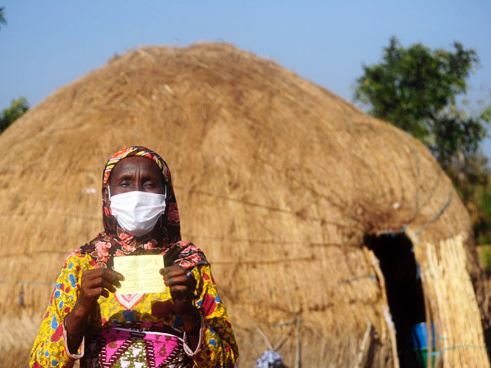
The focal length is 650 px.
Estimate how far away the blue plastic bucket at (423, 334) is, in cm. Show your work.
Edge pixels: (423, 321), (423, 348)
Actual span ≈ 26.9 cm
Span in pixels = 348 - 321 = 27 px
Distance = focal length · actual span / span in pixels = 650 · 26.9 / 27 = 647.6 cm
